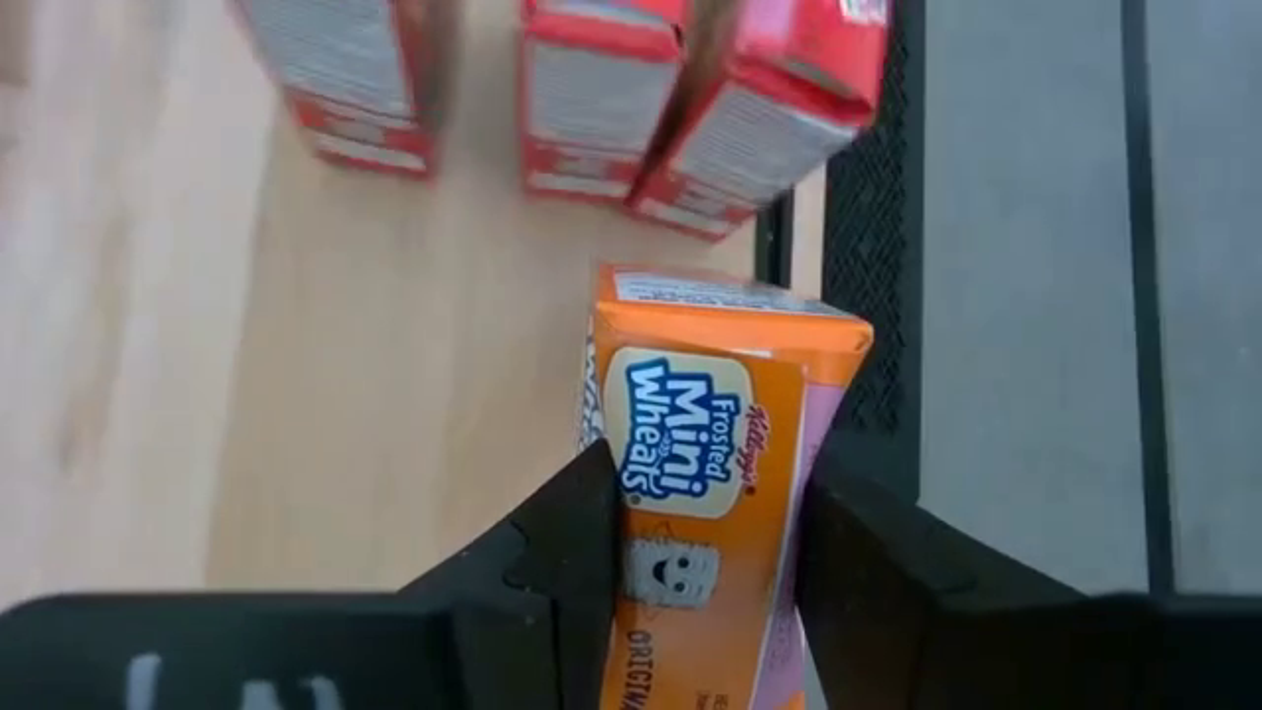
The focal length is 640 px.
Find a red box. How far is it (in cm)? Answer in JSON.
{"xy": [602, 48], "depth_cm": 15.2}
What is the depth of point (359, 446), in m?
0.229
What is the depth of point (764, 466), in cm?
8.8
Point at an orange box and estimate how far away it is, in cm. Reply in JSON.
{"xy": [724, 357], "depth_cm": 8.6}
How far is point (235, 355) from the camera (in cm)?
26.7
